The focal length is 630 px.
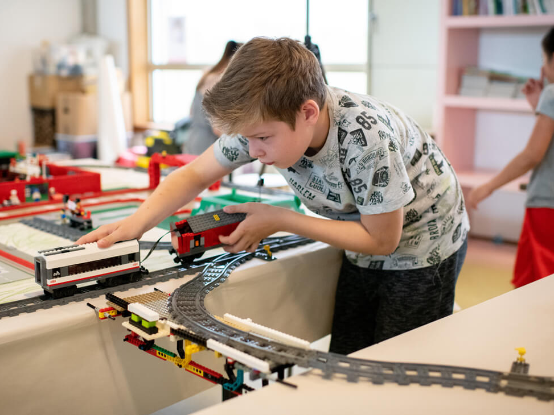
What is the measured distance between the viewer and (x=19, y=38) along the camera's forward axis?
5.29m

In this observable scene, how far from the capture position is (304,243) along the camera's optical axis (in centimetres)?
161

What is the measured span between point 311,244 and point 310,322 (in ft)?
0.64

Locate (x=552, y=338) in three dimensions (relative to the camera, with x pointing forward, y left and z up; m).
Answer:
(1.05, -0.45, -0.21)

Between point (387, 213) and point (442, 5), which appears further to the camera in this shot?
point (442, 5)

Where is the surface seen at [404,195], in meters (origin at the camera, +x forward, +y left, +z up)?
(1.16, -0.23, 0.02)

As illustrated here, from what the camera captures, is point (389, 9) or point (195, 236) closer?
point (195, 236)

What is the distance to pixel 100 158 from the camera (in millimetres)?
5107

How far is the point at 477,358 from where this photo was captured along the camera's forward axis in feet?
3.17

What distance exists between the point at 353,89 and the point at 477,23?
1149 mm

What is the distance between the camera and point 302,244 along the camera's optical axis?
1.60 metres

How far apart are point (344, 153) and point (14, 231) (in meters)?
0.96

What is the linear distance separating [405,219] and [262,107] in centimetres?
47

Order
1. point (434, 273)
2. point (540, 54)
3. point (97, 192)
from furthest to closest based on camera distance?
point (540, 54)
point (97, 192)
point (434, 273)

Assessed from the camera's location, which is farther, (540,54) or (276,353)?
(540,54)

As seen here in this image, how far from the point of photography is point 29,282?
1.25m

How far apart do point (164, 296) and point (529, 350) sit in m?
0.62

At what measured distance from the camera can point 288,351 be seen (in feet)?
3.02

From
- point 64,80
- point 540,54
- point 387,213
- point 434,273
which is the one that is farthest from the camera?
point 64,80

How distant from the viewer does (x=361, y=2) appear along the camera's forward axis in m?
4.36

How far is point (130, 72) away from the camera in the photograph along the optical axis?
561cm

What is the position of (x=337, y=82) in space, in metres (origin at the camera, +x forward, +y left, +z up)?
(4.63, -0.44, 0.92)

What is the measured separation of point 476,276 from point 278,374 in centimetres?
264
